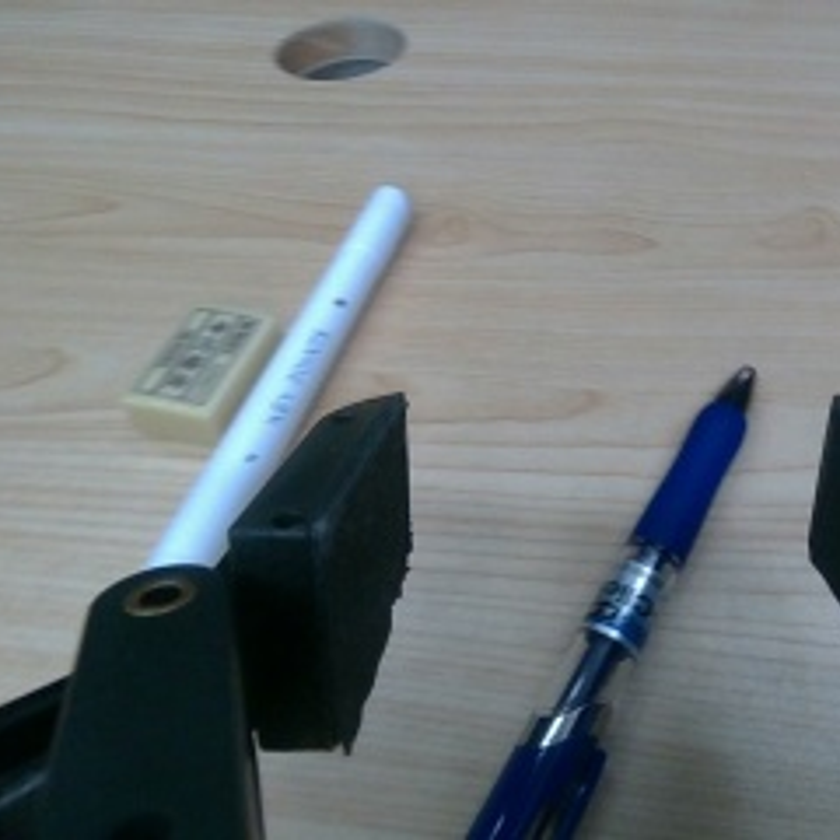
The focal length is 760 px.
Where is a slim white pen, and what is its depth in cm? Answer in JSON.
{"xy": [253, 446], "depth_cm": 15.8}
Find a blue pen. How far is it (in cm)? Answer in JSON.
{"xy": [537, 803], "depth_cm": 11.6}
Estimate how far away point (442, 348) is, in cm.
19.0
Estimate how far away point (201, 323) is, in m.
0.179
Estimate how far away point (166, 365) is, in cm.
17.1
